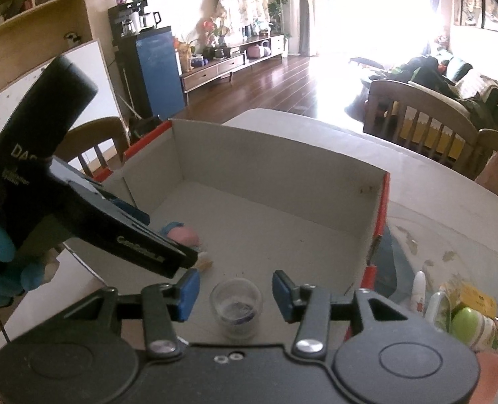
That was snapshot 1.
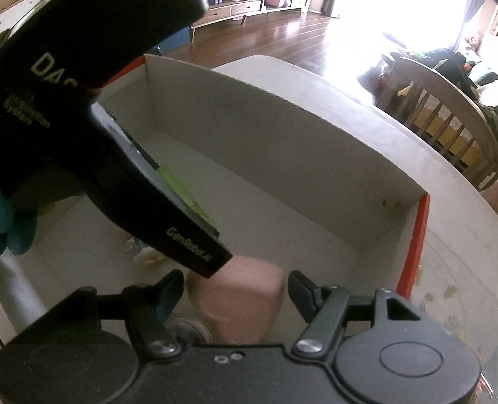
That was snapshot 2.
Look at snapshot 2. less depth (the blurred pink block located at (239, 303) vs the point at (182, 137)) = The blurred pink block located at (239, 303).
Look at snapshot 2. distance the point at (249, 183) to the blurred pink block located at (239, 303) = 15.3 cm.
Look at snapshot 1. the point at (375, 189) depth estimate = 25.3 cm.
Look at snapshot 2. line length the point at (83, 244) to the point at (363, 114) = 43.4 cm.
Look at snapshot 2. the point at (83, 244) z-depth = 20.4 cm.
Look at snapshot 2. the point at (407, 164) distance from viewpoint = 31.8 cm.
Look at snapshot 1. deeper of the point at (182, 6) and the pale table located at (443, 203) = The point at (182, 6).
